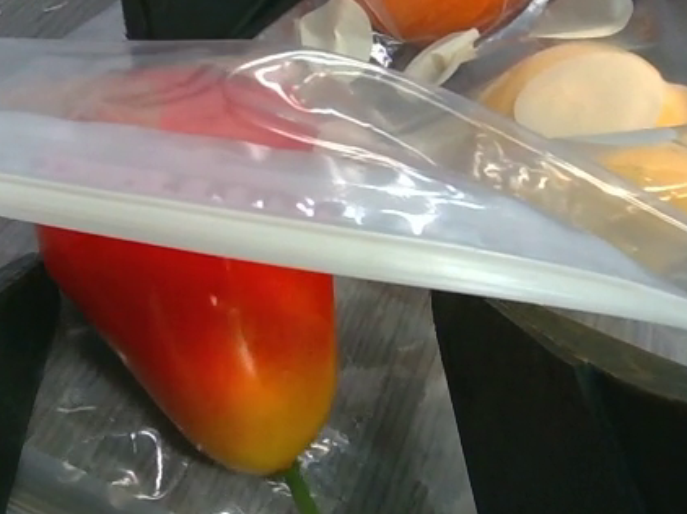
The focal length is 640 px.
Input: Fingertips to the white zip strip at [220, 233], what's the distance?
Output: The fingertips are 68 mm from the white zip strip at [220, 233].
